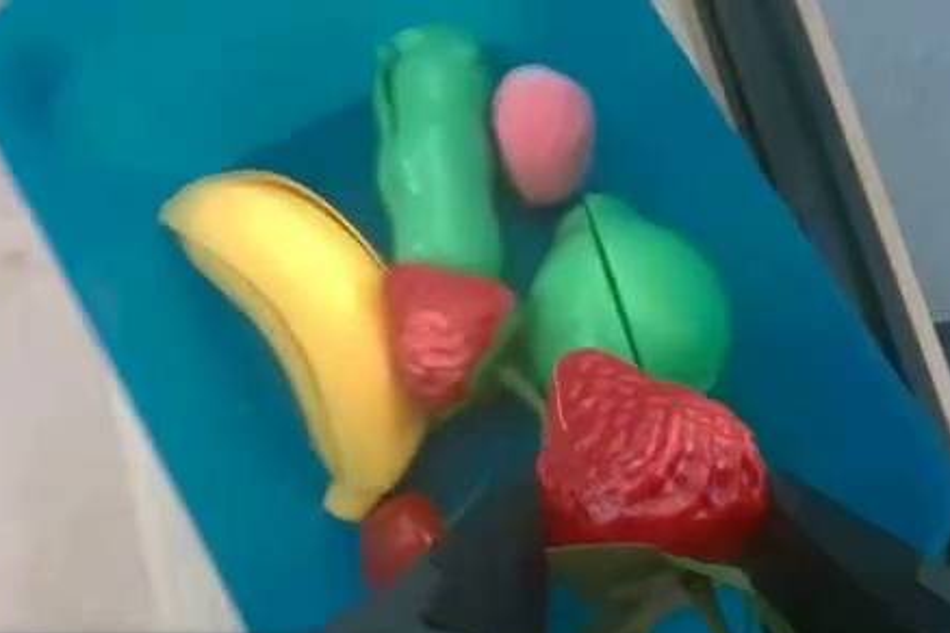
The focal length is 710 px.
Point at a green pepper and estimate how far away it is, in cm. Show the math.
Position in the image: (434, 165)
Opposite edges: (378, 157), (493, 149)
Apparent size = sqrt((493 - 378)^2 + (157 - 149)^2) = 115 px
Physical size: about 2.8 cm
Distance from the camera = focal length * physical size / apparent size = 710 * 2.8 / 115 = 17.3 cm
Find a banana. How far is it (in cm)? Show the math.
Position in the image: (272, 241)
Opposite edges: (233, 174), (403, 472)
Apparent size = sqrt((403 - 233)^2 + (472 - 174)^2) = 343 px
Physical size: about 8.0 cm
Distance from the camera = focal length * physical size / apparent size = 710 * 8.0 / 343 = 16.6 cm
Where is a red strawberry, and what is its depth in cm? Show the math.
Position in the image: (651, 469)
Opposite edges: (544, 444), (762, 465)
Apparent size = sqrt((762 - 544)^2 + (465 - 444)^2) = 219 px
Physical size: about 2.8 cm
Distance from the camera = focal length * physical size / apparent size = 710 * 2.8 / 219 = 9.1 cm
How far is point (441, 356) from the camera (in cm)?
14.8
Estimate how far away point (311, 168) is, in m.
0.192
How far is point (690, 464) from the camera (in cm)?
8.8
